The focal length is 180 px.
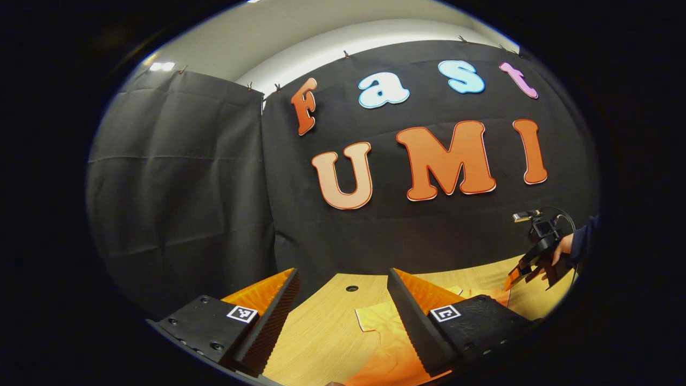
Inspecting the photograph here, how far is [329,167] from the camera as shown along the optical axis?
2.644 feet

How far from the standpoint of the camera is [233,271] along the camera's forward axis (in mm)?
633

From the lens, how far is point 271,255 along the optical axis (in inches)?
32.79

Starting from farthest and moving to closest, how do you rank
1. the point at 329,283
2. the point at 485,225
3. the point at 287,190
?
the point at 287,190 > the point at 329,283 > the point at 485,225

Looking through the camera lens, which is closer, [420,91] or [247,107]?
[420,91]

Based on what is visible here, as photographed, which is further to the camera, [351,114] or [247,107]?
[247,107]

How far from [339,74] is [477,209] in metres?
1.025

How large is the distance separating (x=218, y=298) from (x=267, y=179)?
80.6 centimetres

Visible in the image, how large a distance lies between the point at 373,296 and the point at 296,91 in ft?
4.221

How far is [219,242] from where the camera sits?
0.630m

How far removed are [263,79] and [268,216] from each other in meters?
1.192

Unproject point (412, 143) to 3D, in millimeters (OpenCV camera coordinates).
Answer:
(275, -223, 624)

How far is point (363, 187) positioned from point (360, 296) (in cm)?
52.4

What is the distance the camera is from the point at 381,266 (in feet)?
2.416

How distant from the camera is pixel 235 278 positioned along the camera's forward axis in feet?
2.062

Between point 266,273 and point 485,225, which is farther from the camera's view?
point 266,273

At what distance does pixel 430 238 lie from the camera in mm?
634

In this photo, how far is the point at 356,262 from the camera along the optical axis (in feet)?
2.581

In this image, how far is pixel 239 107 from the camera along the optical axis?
860mm

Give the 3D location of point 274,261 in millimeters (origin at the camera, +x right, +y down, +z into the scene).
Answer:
(-380, 424, 833)

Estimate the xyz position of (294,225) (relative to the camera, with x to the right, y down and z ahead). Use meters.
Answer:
(-0.265, 0.204, 0.906)

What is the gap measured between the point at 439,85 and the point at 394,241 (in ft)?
2.690

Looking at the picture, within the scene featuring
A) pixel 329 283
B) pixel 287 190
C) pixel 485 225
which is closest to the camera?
pixel 485 225
